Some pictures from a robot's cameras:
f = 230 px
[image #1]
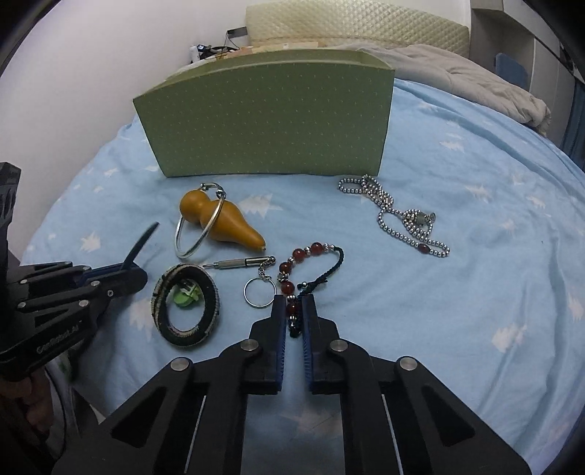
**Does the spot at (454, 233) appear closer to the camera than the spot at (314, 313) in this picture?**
No.

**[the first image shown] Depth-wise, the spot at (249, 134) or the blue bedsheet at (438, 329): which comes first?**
The blue bedsheet at (438, 329).

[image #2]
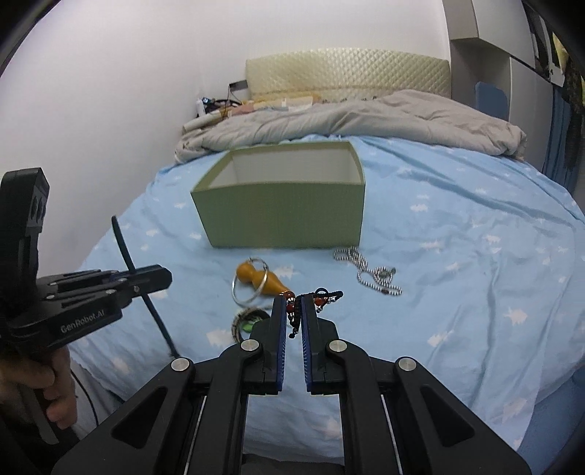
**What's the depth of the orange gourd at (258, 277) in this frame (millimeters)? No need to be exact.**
272mm.

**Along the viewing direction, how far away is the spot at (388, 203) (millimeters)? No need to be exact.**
397mm.

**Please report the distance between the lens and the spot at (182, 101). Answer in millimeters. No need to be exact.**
1365mm.

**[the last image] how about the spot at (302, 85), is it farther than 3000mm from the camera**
No.

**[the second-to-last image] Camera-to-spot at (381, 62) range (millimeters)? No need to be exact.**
148mm.

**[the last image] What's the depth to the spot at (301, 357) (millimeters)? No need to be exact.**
205mm.

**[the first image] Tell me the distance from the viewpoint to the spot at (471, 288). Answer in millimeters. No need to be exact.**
116mm.

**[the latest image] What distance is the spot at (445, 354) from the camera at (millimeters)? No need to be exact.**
174mm.

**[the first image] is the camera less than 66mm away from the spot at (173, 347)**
No.

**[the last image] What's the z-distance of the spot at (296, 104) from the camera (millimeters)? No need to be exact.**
1333mm.

